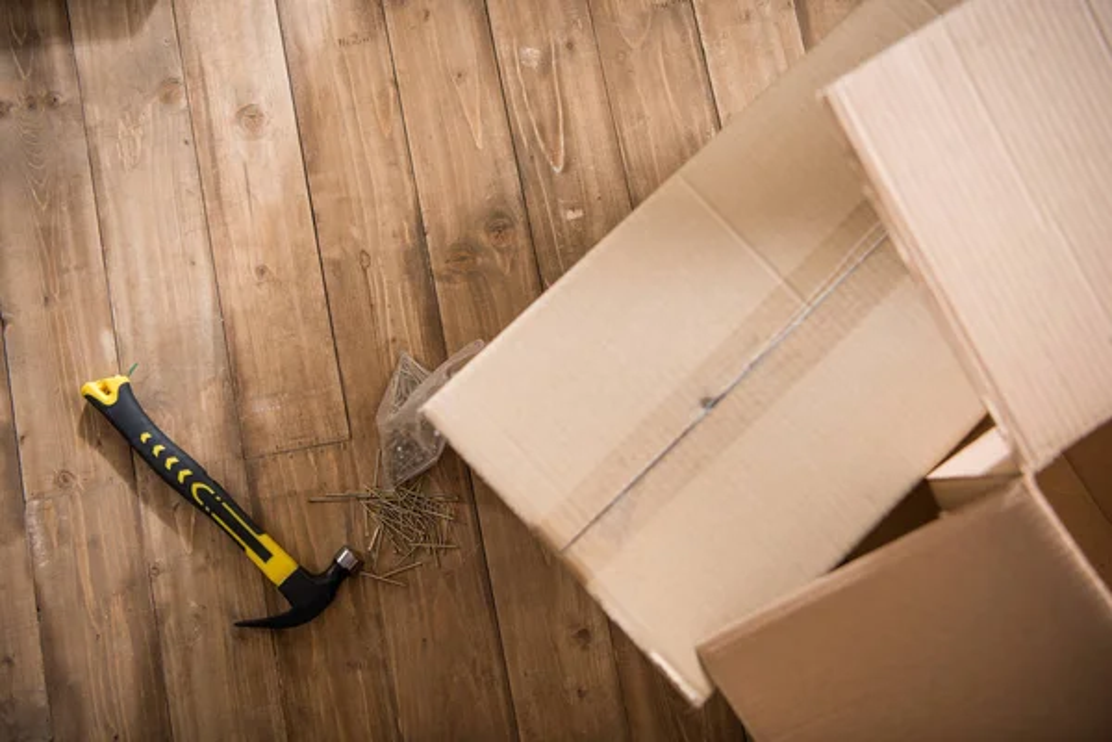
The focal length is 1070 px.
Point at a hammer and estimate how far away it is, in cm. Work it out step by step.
Location: (219, 509)
Opposite edges: (89, 383), (323, 609)
Apparent size = √((323 - 89)² + (609 - 383)²) = 325 px
Real size ≈ 30.1 cm
Distance = focal length · real size / apparent size = 1070 · 30.1 / 325 = 99.1 cm
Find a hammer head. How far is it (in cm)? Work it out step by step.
Location: (308, 592)
Opposite edges: (249, 627), (358, 557)
Apparent size = √((358 - 249)² + (627 - 557)²) = 130 px
Real size ≈ 12.0 cm
Distance = focal length · real size / apparent size = 1070 · 12.0 / 130 = 98.8 cm
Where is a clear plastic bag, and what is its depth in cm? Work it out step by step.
Location: (408, 420)
Opposite edges: (386, 486), (477, 340)
Apparent size = √((477 - 386)² + (486 - 340)²) = 172 px
Real size ≈ 16.3 cm
Distance = focal length · real size / apparent size = 1070 · 16.3 / 172 = 101.4 cm
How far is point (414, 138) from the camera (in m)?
1.038
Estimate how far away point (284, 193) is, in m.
1.037
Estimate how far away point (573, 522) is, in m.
0.731
